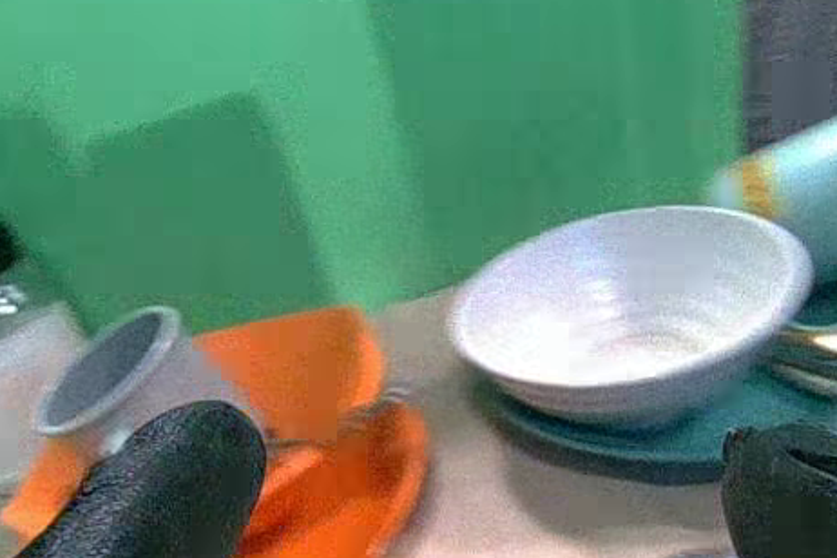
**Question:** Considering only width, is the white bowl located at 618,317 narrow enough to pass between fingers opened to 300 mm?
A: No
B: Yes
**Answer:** B

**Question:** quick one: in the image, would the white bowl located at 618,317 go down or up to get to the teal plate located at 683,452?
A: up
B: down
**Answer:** B

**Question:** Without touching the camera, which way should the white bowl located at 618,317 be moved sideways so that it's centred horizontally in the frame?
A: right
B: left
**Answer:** B

